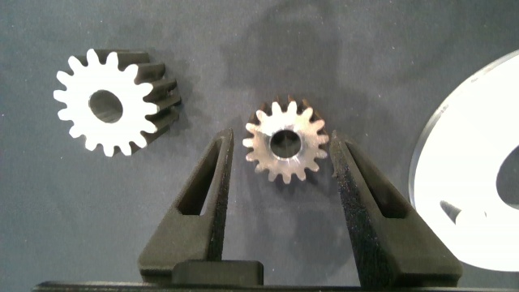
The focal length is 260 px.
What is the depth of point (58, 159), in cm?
16.9
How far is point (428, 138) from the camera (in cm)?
14.8
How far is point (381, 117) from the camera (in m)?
0.147
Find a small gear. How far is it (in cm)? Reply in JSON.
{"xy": [132, 94], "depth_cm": 12.0}
